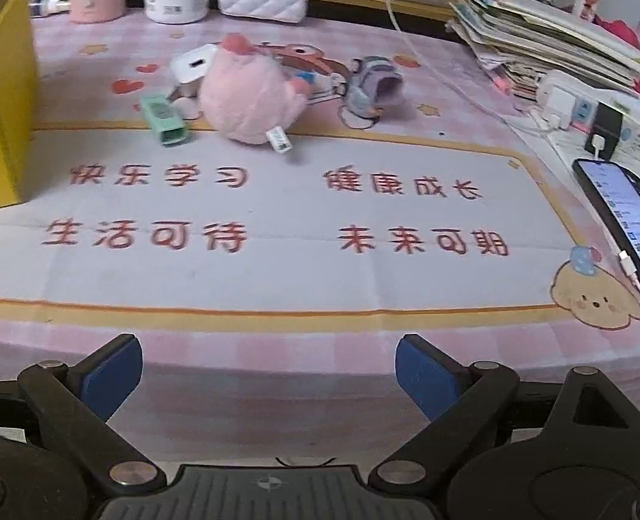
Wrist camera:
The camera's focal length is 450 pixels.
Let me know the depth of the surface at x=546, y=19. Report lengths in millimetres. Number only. 496
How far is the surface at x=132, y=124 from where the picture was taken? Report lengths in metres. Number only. 0.372
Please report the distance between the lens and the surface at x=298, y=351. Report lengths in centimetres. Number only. 25.2
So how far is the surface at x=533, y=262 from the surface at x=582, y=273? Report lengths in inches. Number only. 2.1
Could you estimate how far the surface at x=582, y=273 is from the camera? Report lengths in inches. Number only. 13.4
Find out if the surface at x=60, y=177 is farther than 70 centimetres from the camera no
